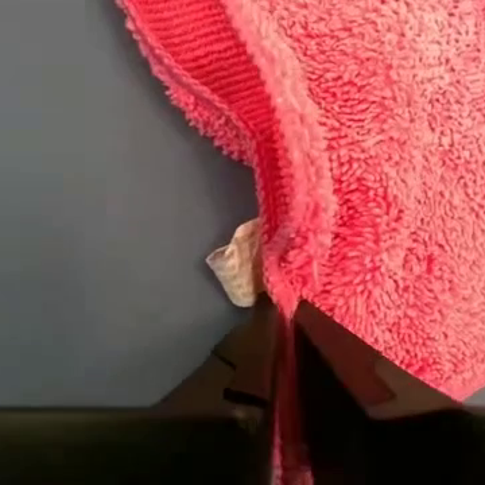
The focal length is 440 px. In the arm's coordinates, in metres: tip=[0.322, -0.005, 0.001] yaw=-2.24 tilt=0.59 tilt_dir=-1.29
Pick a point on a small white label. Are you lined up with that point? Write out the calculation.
Small white label: at (236, 275)
Where the gripper would land: (264, 315)
Offset right in the image ~ -0.012 m
Offset up in the image ~ 0.010 m
Image right, in the arm's axes = (cos(yaw), sin(yaw)) = (cos(-2.24), sin(-2.24)) = (-0.620, -0.784)
Image up, in the arm's axes = (-sin(yaw), cos(yaw)) = (0.784, -0.620)
Move = offset right * image right + offset up * image up = -0.012 * (-0.620, -0.784) + 0.010 * (0.784, -0.620) = (0.015, 0.003) m
Goal = tip + move = (0.322, -0.005) + (0.015, 0.003) = (0.337, -0.002) m
Length of the move = sqrt(0.015**2 + 0.003**2) = 0.015 m
Lined up (within 0.02 m)? 0.015 < 0.02, so yes
